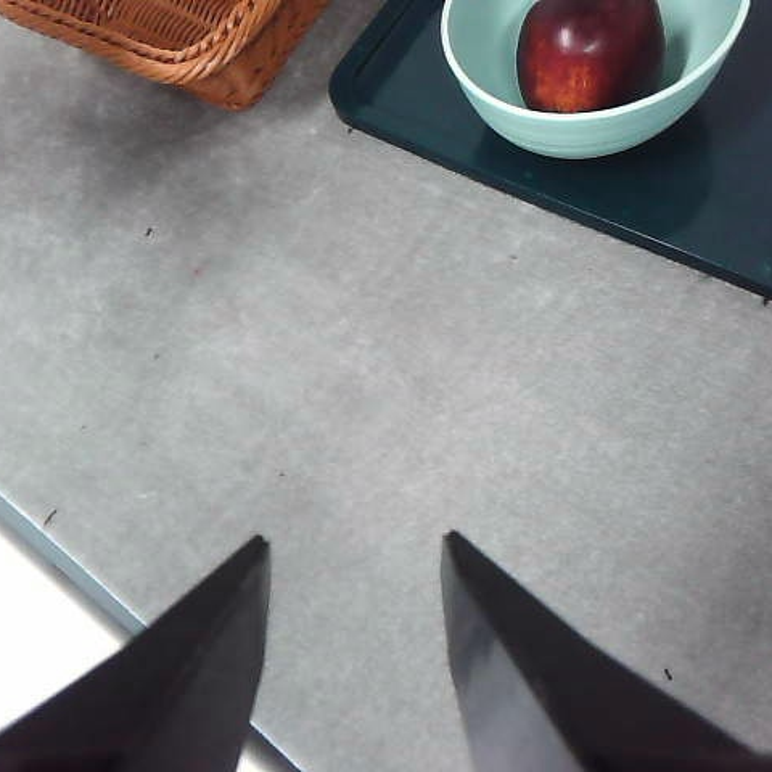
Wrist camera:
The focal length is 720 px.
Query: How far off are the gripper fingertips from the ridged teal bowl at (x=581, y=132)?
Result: 22.2cm
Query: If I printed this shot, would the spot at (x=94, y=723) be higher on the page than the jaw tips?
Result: no
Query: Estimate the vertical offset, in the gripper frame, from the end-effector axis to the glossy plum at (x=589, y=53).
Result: up 9.0cm
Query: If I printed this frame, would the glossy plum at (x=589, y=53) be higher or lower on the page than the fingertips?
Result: higher
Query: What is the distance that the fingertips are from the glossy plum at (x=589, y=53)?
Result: 25.2cm
